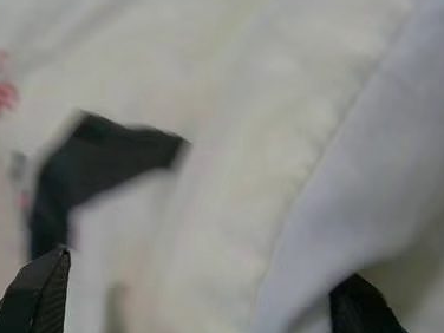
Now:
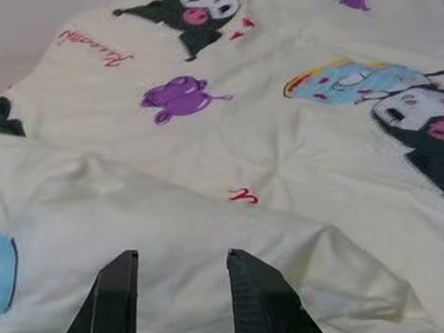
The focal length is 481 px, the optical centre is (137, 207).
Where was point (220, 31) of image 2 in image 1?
out of view
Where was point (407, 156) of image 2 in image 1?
out of view
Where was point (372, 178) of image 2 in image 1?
out of view
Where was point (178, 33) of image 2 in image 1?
out of view
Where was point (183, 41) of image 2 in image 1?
out of view
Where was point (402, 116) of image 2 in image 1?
out of view
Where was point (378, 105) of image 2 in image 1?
out of view
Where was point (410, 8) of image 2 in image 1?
out of view
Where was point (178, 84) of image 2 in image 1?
out of view
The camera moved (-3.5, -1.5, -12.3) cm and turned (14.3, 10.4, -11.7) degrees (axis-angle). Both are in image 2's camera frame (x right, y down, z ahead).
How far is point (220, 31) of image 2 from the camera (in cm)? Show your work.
Match in image 1: out of view, so can't triangulate
Depth by eye: about 71.2 cm
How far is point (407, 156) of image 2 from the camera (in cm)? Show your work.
Match in image 1: out of view, so can't triangulate
Depth by eye: about 39.7 cm
